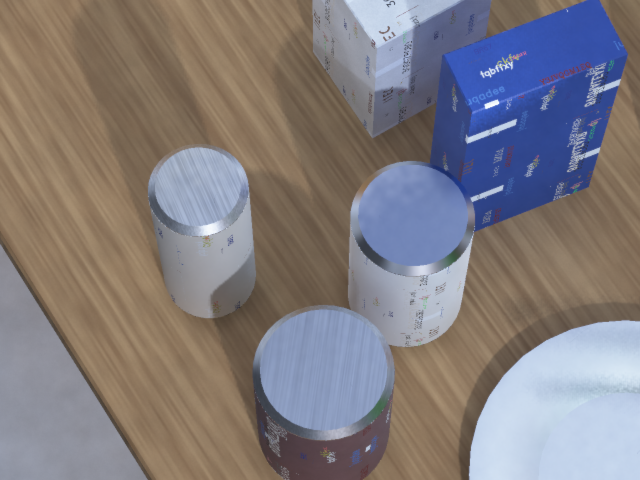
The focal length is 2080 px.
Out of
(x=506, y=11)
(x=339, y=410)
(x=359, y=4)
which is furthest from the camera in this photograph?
(x=506, y=11)

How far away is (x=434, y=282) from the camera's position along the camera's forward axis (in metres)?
1.101

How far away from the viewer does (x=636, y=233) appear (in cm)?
122.3

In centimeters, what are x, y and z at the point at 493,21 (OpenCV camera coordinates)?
(10.6, -13.4, 127.5)

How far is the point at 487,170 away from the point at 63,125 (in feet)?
0.888

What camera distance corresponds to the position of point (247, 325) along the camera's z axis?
47.30 inches

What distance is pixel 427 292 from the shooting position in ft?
3.648

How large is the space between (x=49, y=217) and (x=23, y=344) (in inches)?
33.11

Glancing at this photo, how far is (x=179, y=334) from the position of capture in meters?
1.199

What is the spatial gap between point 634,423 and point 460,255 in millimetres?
165

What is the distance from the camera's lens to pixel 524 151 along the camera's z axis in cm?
113.8

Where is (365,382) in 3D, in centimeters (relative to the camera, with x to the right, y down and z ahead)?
(2.3, 7.4, 107.3)

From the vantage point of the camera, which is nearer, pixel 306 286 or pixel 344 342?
pixel 344 342

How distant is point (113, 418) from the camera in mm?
1183

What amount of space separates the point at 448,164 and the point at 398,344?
11.0 cm

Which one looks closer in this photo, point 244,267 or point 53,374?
point 244,267

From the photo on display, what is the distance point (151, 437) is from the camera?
1176mm
